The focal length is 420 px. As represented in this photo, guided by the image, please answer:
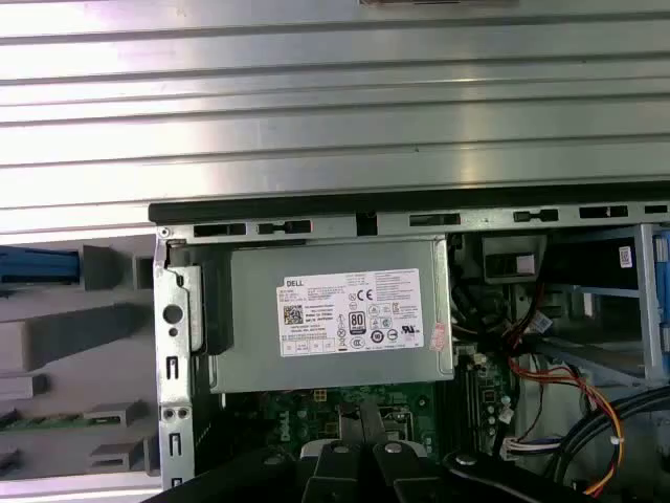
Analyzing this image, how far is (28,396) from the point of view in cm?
35.3

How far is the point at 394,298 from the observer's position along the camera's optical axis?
0.732 feet

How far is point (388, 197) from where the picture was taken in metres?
0.213

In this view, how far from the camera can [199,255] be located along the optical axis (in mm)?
211

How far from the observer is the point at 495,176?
0.388m

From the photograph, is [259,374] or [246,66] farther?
[246,66]

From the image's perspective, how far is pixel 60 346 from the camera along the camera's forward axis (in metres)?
0.264

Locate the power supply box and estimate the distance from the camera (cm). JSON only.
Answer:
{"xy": [335, 315], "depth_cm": 22.2}

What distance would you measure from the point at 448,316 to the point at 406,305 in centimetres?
2.4

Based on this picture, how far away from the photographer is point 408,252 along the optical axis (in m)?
0.224

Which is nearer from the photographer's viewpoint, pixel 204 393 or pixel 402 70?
pixel 204 393

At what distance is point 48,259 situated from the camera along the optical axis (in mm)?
299

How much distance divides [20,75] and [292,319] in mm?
373

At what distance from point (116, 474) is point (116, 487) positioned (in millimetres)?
12

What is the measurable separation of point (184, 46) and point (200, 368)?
12.39 inches

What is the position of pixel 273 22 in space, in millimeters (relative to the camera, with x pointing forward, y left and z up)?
(387, 58, 221)

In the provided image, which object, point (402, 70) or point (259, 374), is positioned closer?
point (259, 374)

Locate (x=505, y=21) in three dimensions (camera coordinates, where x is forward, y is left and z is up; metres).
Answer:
(0.392, -0.162, 0.225)
